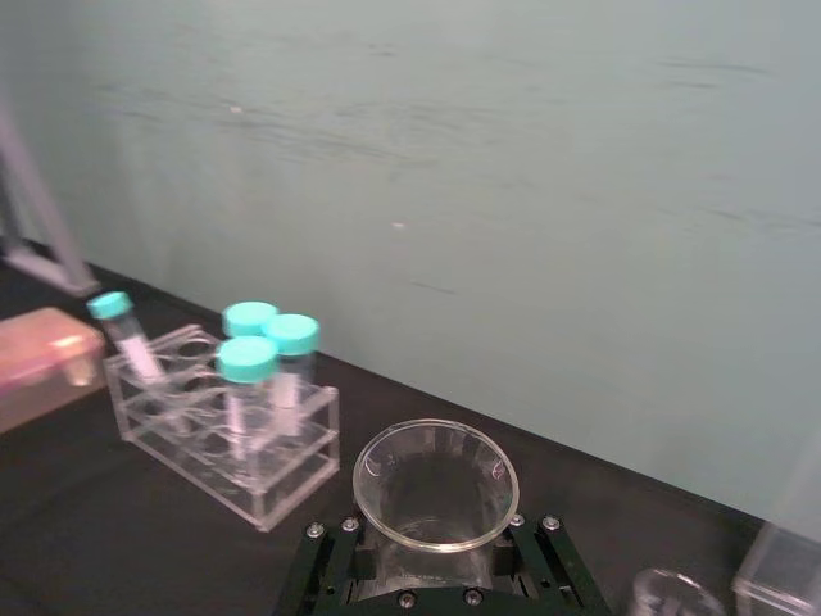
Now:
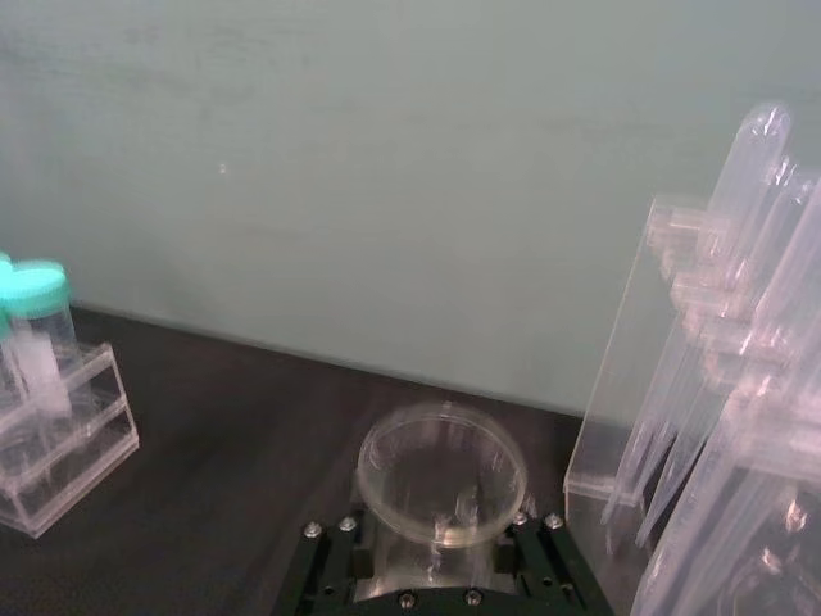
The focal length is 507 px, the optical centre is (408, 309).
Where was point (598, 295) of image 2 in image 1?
[771, 387]
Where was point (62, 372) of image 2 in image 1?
[300, 405]
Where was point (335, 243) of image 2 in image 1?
[494, 301]
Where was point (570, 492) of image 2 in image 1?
[748, 595]
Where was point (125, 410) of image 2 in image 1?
[333, 439]
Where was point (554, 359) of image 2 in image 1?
[711, 446]
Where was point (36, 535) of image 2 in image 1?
[267, 530]
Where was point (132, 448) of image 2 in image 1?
[332, 471]
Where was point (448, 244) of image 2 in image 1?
[608, 316]
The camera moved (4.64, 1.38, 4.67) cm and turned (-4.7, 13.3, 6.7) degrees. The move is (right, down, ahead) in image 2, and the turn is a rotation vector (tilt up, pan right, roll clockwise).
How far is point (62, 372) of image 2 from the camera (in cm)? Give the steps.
In image 1: (300, 405)
Lens distortion: small
With the camera's turn undone = (300, 405) rotated by (4.7, -13.3, -6.7) degrees = (182, 388)
Shift in x = 182 - 62 = 120 px
Pixels from centre = 182 - 408 = -226 px
Depth = (focal length × move right - pixels from centre × move ahead) / shift = (507 × 4.64 - (-226) × 4.67) / 120 = (2352.48 - (-1055.42)) / 120 = 3407.9 / 120 = 28.4 cm
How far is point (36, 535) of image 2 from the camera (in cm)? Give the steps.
In image 1: (267, 530)
Lens distortion: small
With the camera's turn undone = (267, 530) rotated by (4.7, -13.3, -6.7) degrees = (164, 522)
Shift in x = 164 - 36 = 128 px
Pixels from centre = 164 - 408 = -244 px
Depth = (focal length × move right - pixels from centre × move ahead) / shift = (507 × 4.64 - (-244) × 4.67) / 128 = (2352.48 - (-1139.48)) / 128 = 3491.96 / 128 = 27.3 cm
